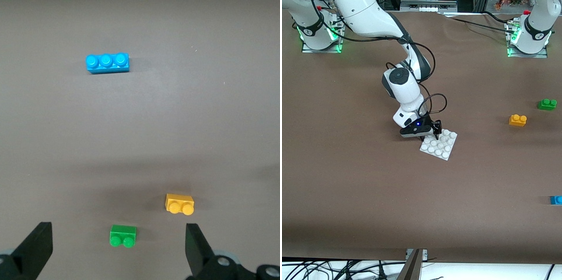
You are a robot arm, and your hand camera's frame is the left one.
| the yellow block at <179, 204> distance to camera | 53.0 centimetres |
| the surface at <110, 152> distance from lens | 55.8 centimetres |
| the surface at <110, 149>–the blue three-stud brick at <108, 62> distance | 20.2 centimetres |
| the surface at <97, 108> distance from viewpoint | 54.4 centimetres |
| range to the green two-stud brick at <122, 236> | 54.7 centimetres |
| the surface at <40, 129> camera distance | 55.0 centimetres |
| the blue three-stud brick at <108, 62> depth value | 47.9 centimetres |
